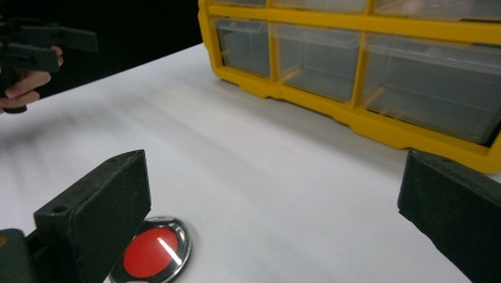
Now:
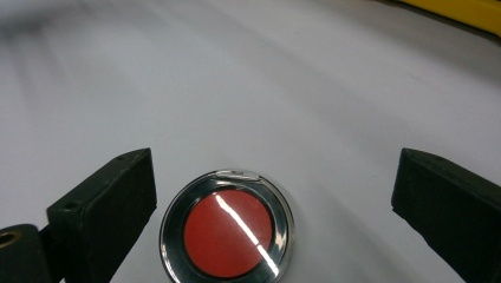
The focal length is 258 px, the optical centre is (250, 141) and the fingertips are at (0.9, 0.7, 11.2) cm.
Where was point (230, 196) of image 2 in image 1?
[155, 232]
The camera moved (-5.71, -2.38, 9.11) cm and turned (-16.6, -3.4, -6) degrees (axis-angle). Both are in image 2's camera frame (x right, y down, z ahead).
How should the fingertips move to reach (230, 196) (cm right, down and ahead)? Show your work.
In image 1: (155, 232)
Lens distortion: small
Corrected for the turn = (155, 232) rotated by (16.6, 3.4, 6) degrees = (172, 144)
Disparity in x = 172 - 230 = -58 px
Pixels from centre = 172 - 250 = -78 px
Depth = (focal length * move right - pixels from centre * move ahead) / disparity = (258 * (-5.71) - (-78) * 9.11) / (-58) = (-1473.18 - (-710.58)) / (-58) = -762.6 / (-58) = 13.1 cm
Right of the camera = (x - centre x) * depth / focal length = (230 - 250) * 13.1 / 258 = -1.0 cm
Down from the camera = (y - centre y) * depth / focal length = (196 - 141) * 13.1 / 258 = 2.8 cm
Offset = (right, down, depth) - fingertips = (-1.0, 2.8, 13.1) - (0.9, 0.7, 11.2) = (-1.9, 2.1, 1.9) cm
Would closing now pinch that exact spot? no
